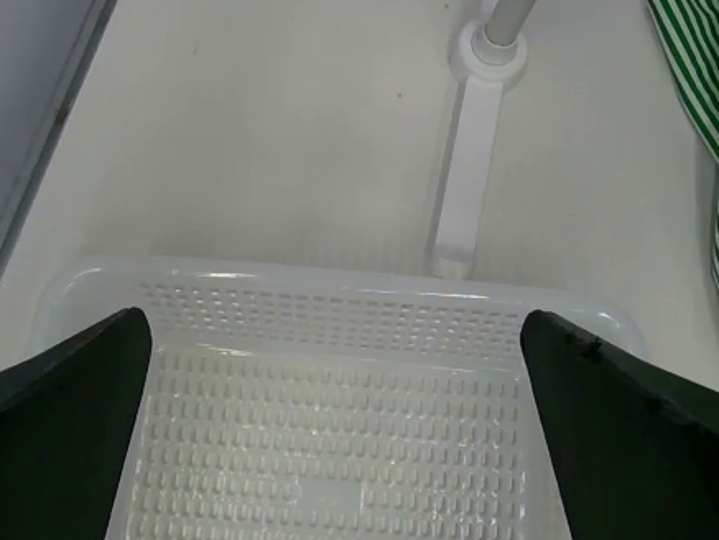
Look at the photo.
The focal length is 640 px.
Estimate the camera's range to the white perforated basket located at x=331, y=282. Use centimetres. Leave out the unit. 36.7
Give an estimate of the distance between the white perforated basket located at x=331, y=282 and the surface at x=204, y=405. Use centimetres. Leave out the unit. 14.7
What depth would a depth sensor at the camera report for the surface at x=301, y=33? Use centimetres. Leave out the unit. 51.2
Is the surface at x=417, y=450 nearer than 60 centimetres to the camera or not? Yes.
Is it the surface at x=218, y=433 or the surface at x=208, y=274 that's farther from the camera? surface at x=218, y=433
Where along the depth axis is the surface at x=685, y=244, counting from the camera? Use centimetres. Leave out the unit. 48.5
depth from camera for the surface at x=204, y=405
Use centimetres. Leave out the unit. 44.4
What depth would a depth sensor at the camera report for the surface at x=305, y=214? Use centimetres. Leave out the unit. 47.9
